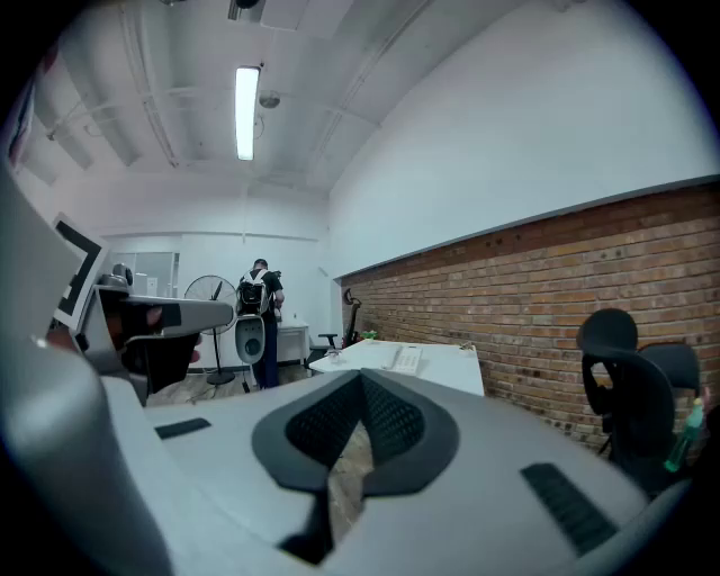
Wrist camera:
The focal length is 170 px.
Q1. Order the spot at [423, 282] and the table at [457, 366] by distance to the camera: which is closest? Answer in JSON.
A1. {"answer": "table at [457, 366]"}

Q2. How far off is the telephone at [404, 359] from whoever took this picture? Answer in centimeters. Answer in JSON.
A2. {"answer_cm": 74}

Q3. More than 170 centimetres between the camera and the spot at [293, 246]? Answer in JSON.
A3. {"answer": true}

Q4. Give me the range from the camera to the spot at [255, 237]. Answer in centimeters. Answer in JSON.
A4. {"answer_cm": 240}

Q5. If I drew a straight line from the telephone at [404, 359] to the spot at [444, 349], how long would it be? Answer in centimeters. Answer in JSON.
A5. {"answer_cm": 36}

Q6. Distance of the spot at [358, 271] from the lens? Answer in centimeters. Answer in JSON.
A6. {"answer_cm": 212}

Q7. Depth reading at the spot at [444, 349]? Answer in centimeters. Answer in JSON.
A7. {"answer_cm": 93}

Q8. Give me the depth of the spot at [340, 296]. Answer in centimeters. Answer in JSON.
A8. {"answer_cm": 290}

